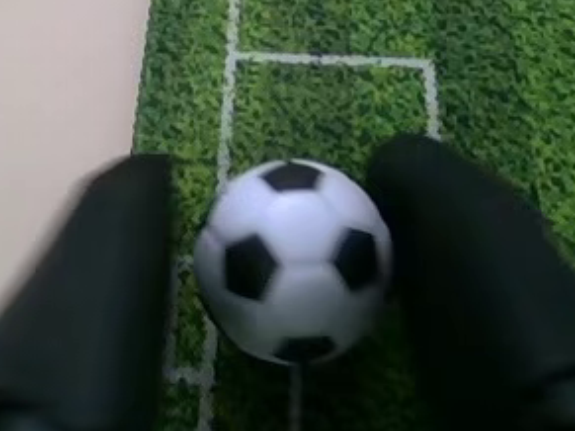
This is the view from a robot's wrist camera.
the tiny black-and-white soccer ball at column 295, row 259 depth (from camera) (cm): 8
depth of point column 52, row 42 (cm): 12
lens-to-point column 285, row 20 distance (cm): 12
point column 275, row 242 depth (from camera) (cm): 8
